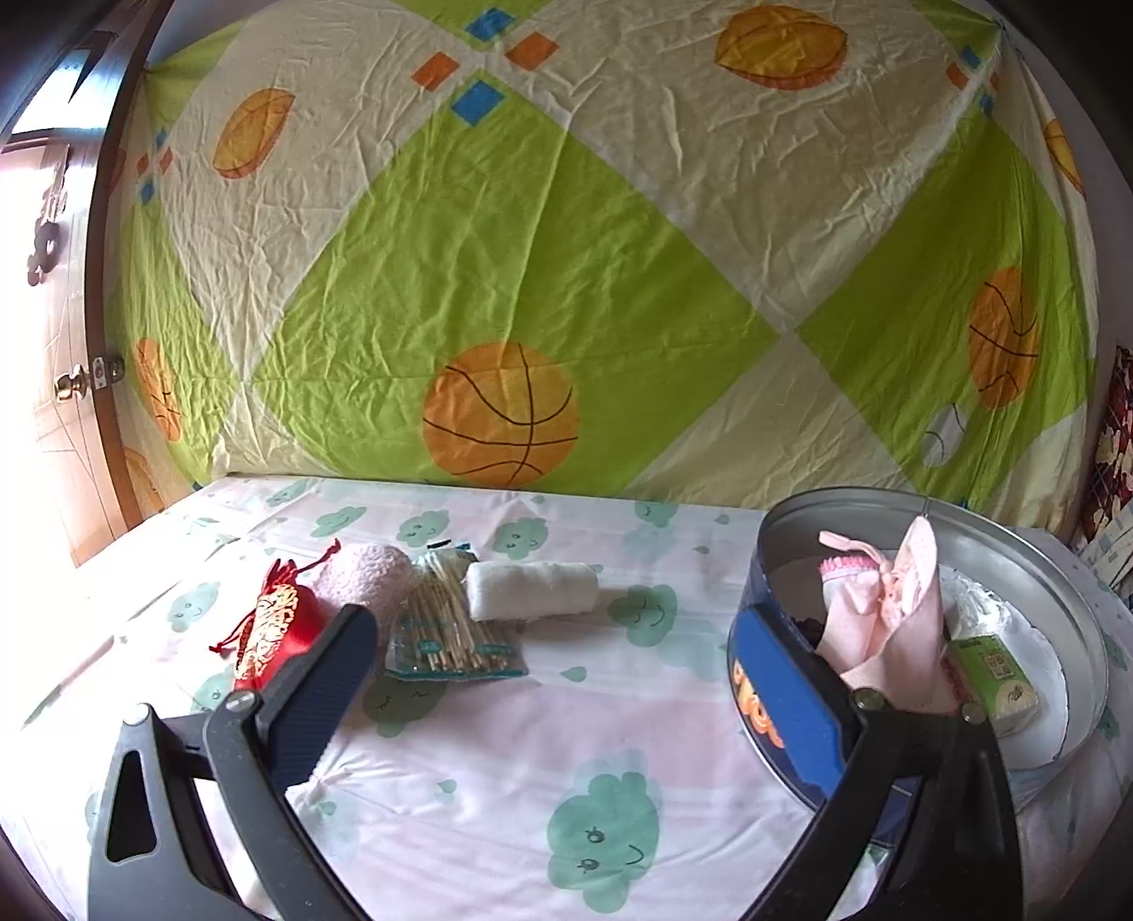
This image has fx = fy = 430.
Question: Which direction, right or left, gets the white roll over to the red pouch?
[A] right
[B] left
Answer: [B]

Question: With fingers that open to 2 inches, is the white roll too wide for the gripper to close around it?
[A] No
[B] Yes
Answer: [A]

